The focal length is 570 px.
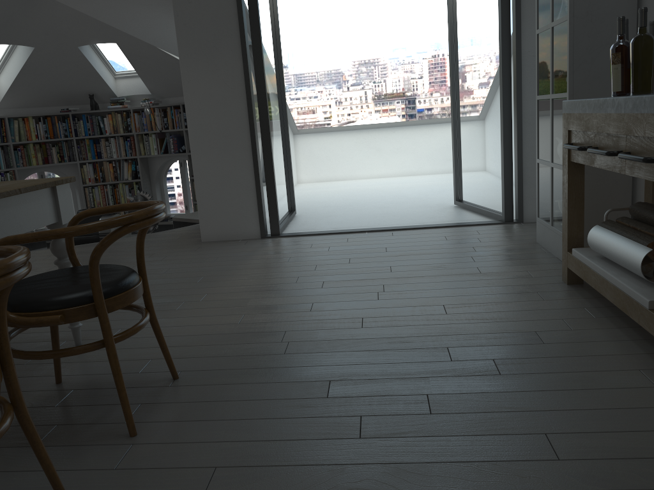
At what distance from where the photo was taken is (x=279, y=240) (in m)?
4.71

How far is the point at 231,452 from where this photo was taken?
1720mm

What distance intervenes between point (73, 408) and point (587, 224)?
2822mm

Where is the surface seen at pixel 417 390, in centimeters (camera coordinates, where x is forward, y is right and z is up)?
(201, 32, -58)

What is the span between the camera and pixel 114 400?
2112mm

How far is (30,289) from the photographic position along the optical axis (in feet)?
6.15

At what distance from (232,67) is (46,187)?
2.50 metres

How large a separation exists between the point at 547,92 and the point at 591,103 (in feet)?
52.6

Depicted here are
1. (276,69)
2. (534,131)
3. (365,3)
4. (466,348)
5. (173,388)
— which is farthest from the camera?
(365,3)

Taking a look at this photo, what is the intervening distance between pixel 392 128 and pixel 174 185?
2201cm

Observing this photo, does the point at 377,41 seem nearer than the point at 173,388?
No

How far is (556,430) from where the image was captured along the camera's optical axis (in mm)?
1701

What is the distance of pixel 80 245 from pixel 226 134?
1.75 m

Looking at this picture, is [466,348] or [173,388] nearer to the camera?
[173,388]

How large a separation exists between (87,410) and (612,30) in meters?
3.16

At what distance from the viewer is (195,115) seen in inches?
185

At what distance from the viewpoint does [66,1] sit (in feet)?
17.0

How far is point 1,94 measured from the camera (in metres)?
8.39

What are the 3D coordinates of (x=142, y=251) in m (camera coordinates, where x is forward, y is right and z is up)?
(2.13, -0.69, -0.09)

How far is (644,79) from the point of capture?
2327 mm

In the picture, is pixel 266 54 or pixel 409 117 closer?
pixel 266 54

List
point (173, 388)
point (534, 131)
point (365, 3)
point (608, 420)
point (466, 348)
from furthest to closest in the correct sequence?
point (365, 3), point (534, 131), point (466, 348), point (173, 388), point (608, 420)

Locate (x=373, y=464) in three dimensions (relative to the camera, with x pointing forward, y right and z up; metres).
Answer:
(1.61, 0.13, -0.67)
